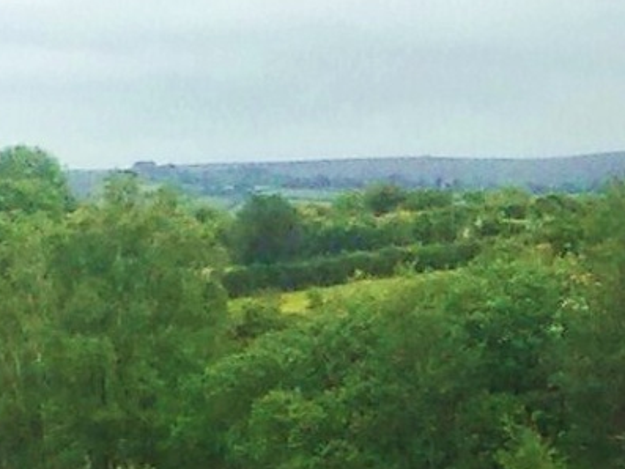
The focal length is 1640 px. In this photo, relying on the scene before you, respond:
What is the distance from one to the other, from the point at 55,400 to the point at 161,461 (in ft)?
12.3

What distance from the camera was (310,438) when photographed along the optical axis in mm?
44572

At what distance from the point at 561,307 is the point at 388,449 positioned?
20.2 ft

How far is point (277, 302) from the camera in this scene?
68.6 meters

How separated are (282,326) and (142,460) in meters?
9.96

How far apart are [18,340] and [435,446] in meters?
14.9

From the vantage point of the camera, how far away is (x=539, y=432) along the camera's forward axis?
1720 inches

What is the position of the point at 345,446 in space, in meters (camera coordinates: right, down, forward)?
(0.89, 5.72, 44.13)

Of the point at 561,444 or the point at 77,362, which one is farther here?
the point at 77,362

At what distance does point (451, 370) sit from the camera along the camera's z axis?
44591 millimetres

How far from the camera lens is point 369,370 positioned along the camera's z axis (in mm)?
45950

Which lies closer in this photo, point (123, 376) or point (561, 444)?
point (561, 444)

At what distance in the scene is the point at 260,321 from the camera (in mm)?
59599

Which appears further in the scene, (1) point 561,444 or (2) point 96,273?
(2) point 96,273

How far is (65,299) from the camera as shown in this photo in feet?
172

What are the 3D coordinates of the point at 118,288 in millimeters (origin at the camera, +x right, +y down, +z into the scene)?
(-6187, 1740, 52437)

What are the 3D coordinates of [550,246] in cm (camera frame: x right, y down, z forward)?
(852, 43, 5899)

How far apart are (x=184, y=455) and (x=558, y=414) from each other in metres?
11.9

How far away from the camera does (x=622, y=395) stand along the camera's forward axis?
134ft

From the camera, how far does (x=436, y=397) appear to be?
44.7 meters

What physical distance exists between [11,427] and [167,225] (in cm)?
814
